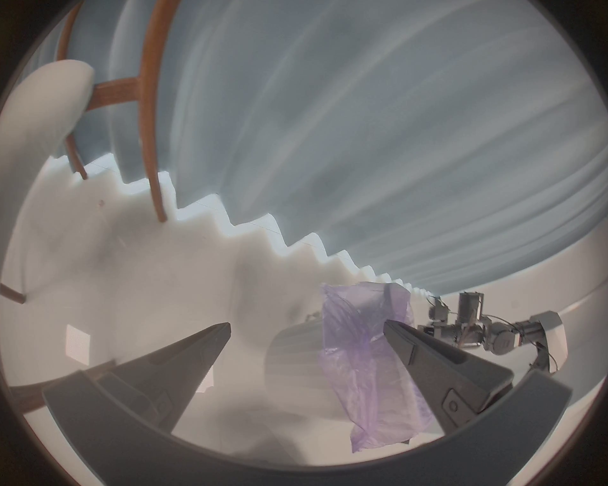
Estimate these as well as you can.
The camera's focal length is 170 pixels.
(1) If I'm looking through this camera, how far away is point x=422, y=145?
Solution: 26cm
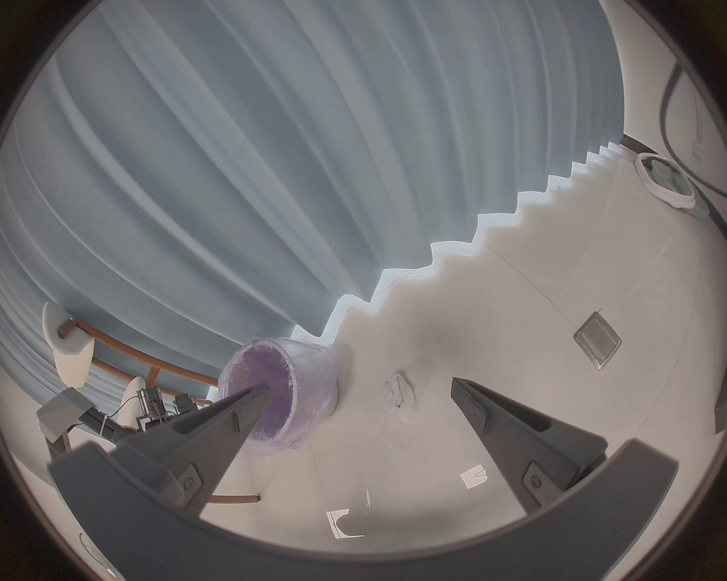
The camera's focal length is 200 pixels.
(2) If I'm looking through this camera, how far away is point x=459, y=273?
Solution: 59cm
